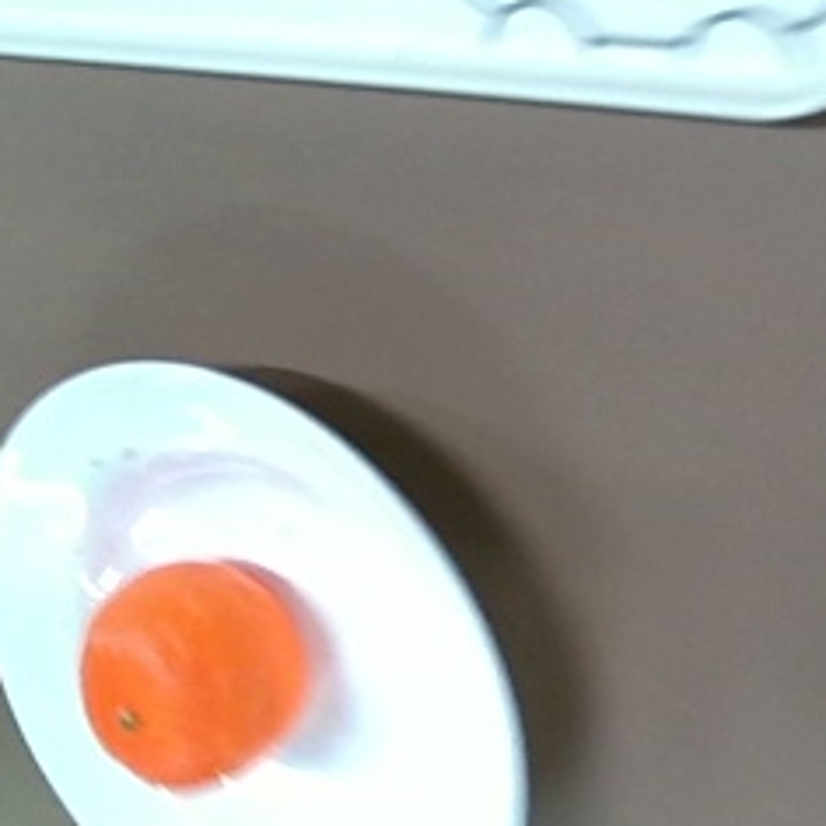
So how far is the plate at pixel (404, 824) from the orange at pixel (194, 673)?
[a] 0.022 m [b] 0.086 m [c] 0.043 m [d] 0.171 m

[b]

For a 0.06 m opening, is the orange narrow enough?
[a] No [b] Yes

[a]

depth of the orange
[a] 0.418 m [b] 0.276 m [c] 0.633 m [d] 0.182 m

[a]

